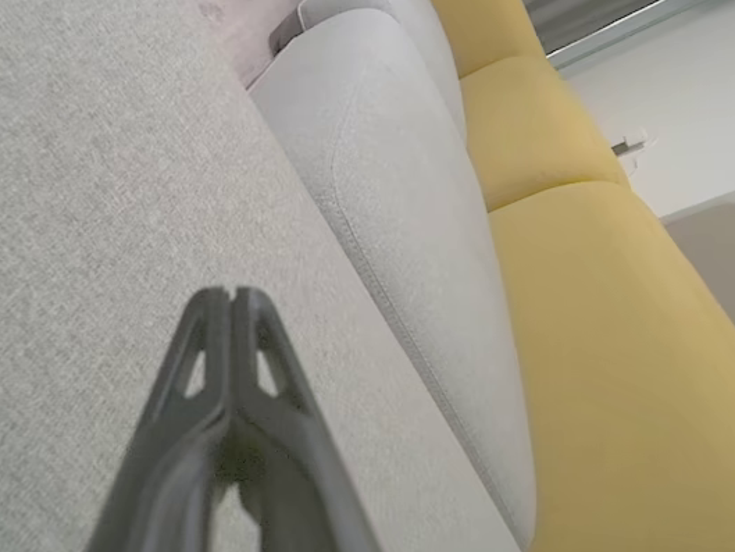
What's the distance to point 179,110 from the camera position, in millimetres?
295
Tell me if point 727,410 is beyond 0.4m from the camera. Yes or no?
yes
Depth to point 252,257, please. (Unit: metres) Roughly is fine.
0.30
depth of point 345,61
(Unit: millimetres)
1029
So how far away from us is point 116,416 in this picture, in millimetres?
186
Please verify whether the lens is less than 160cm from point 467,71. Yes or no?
no
